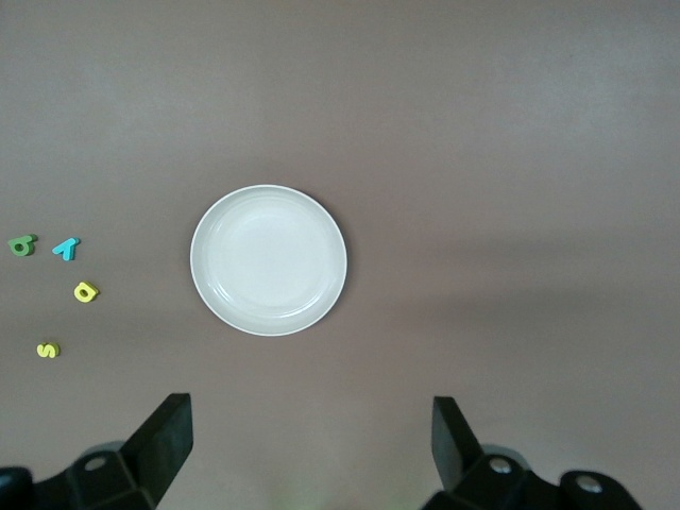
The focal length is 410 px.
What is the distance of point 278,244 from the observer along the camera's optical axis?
537 mm

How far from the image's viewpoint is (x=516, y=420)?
23.79 inches

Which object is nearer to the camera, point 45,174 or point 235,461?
point 45,174

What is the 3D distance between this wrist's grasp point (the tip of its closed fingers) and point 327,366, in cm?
42.9

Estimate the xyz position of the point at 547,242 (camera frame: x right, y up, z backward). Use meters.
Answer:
(0.272, 0.018, -0.543)

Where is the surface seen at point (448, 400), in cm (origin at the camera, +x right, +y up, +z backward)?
(3.6, -4.9, -13.9)

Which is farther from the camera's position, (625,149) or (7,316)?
(7,316)

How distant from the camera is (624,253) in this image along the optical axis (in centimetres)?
54.8

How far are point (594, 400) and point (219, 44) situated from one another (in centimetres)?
70.2

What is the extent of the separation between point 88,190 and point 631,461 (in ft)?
2.846

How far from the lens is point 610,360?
0.583 m

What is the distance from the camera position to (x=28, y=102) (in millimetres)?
497

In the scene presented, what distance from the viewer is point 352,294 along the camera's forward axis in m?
0.558

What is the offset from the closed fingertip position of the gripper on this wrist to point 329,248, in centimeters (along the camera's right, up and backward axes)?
(-0.6, 7.1, -36.8)

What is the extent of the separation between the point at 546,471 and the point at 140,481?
0.683 meters

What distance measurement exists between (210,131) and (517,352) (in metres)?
0.509

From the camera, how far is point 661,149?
517 millimetres

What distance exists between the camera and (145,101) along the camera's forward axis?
0.498 m

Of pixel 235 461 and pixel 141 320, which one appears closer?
pixel 141 320

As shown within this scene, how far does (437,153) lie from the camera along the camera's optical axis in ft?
1.692

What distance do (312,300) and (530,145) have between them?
1.121ft

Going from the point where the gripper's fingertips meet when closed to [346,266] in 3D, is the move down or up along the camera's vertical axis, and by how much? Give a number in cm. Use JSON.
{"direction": "up", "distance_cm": 4.7}

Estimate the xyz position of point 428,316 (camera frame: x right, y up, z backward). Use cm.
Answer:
(11.8, -8.2, -56.6)

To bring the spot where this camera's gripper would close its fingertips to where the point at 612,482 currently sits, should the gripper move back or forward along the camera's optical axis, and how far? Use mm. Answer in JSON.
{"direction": "back", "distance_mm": 68}

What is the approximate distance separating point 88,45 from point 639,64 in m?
0.661
